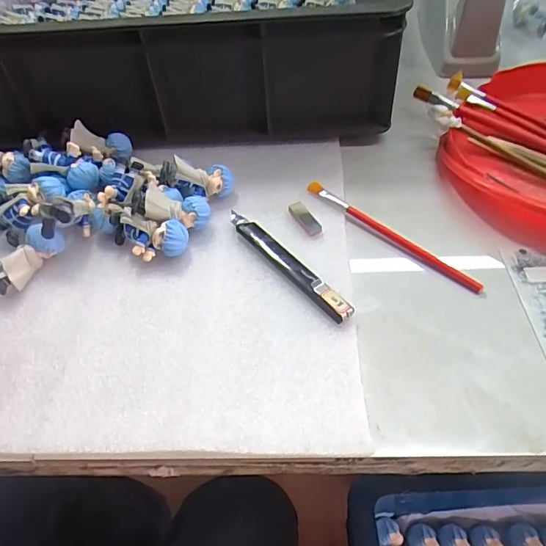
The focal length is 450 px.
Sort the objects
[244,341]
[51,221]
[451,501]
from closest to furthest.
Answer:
[244,341], [51,221], [451,501]

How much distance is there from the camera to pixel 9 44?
1.236ft

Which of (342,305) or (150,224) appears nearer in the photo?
(342,305)

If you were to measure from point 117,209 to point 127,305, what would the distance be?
0.08 m

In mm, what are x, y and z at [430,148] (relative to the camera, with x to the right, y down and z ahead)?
(156, -124, 446)

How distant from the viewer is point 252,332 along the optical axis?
12.09 inches

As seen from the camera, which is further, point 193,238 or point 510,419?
point 193,238

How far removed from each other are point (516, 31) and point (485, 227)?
0.44m

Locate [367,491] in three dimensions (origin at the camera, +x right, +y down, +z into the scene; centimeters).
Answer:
(7.9, 18.3, 37.5)

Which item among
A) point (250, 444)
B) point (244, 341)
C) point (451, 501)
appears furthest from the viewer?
point (451, 501)

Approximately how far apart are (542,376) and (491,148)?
0.779ft

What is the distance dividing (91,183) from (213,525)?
32.5 cm

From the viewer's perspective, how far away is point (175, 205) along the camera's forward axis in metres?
0.36

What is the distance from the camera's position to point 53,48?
37.1cm

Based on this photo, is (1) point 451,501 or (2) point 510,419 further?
(1) point 451,501

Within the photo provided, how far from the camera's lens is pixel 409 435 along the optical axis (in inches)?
10.34

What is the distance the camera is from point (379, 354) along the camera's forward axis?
0.29 m

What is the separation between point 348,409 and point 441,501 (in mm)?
210

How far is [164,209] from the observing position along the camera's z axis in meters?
0.35

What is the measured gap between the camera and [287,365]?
0.944ft

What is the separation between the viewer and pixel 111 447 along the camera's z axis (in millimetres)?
257

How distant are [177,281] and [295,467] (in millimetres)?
158

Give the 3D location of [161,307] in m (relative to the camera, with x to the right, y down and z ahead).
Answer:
(-0.081, 0.025, 0.325)
